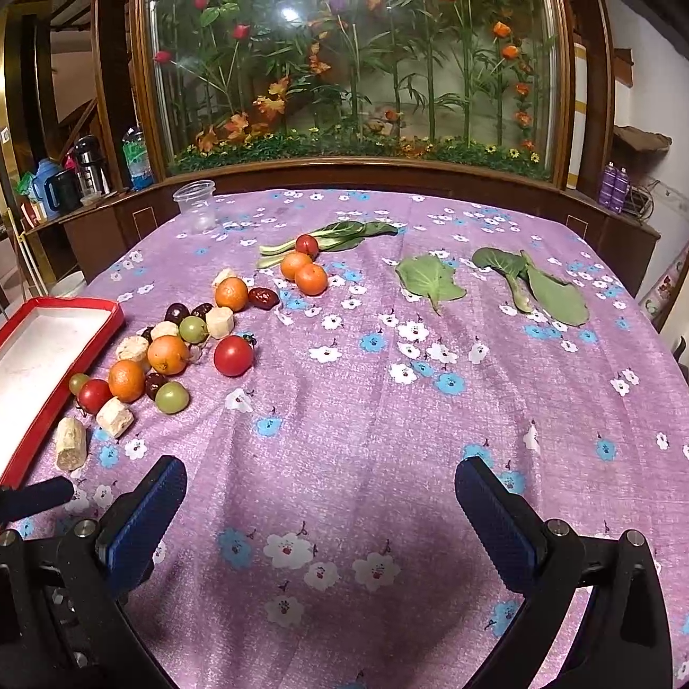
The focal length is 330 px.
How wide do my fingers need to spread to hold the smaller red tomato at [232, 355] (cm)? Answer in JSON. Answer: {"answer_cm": 3.3}
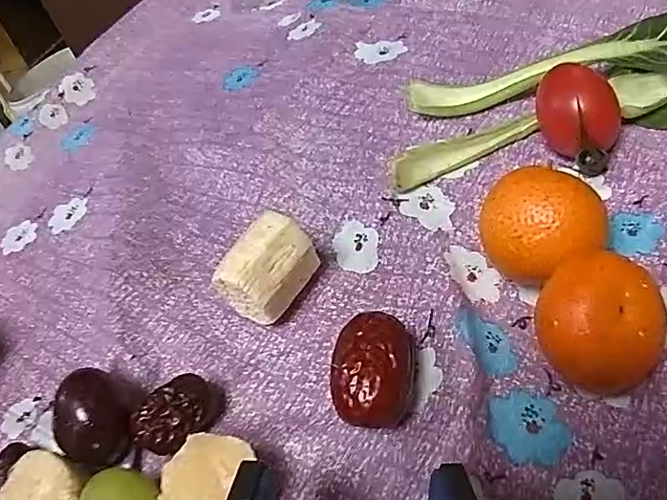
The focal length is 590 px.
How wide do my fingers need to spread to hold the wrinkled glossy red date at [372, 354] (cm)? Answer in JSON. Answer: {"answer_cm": 2.1}
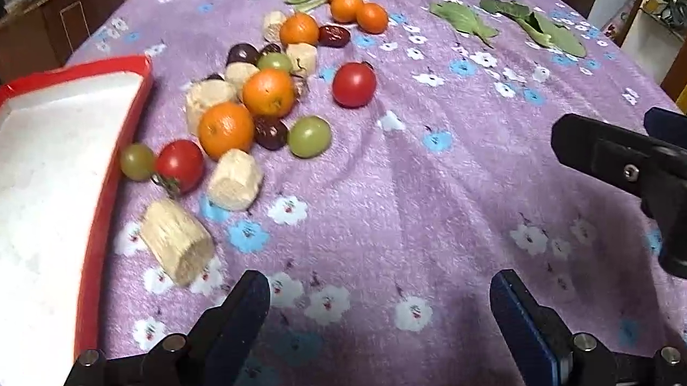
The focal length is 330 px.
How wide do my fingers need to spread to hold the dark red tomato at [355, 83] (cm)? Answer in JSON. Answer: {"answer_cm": 3.1}
